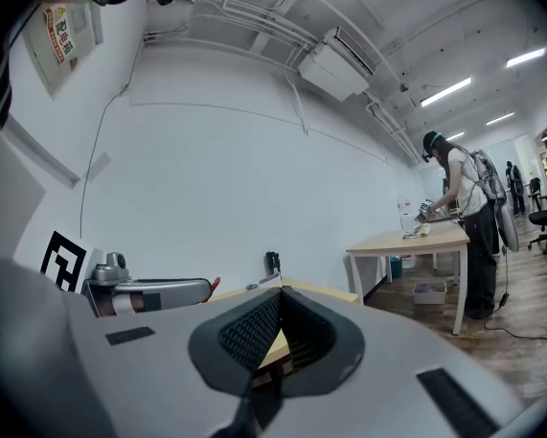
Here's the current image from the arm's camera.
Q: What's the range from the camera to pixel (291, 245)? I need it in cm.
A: Approximately 106.3 cm.
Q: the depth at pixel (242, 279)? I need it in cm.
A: Approximately 85.6 cm.
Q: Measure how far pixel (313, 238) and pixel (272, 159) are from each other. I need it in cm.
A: Approximately 73.3 cm.
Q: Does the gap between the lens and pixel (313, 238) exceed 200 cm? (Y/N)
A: N.
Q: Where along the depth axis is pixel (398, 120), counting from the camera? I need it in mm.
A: Approximately 2359 mm.
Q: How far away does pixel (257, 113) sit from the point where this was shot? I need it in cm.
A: Approximately 114.3 cm.
